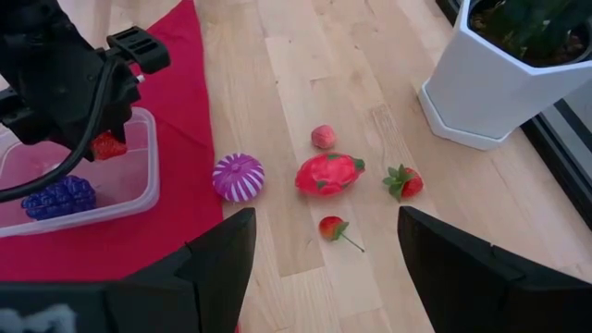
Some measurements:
(1) On which side of the small red strawberry seen at (x=403, y=181), left or right as the camera sees it, should a brace go so it doesn't tip when the gripper pulls it sideways?
Solution: left
(2) If the gripper's shell got scuffed by the small red strawberry seen at (x=403, y=181), which side, left or right in the camera's view, would the scuff least likely be on?
Solution: left
